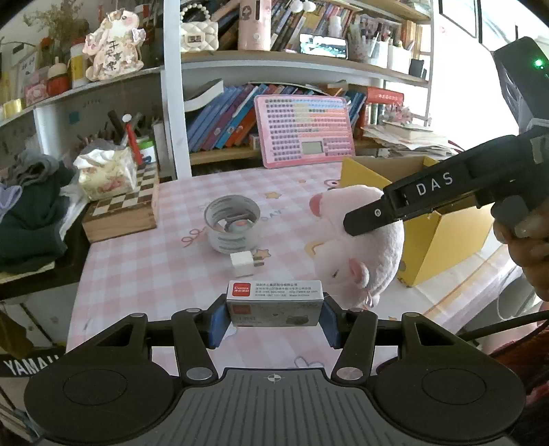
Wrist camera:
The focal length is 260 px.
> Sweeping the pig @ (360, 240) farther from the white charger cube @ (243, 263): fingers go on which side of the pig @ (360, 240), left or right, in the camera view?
Left.
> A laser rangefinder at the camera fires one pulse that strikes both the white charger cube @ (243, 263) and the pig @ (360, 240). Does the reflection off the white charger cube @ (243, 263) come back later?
Yes.
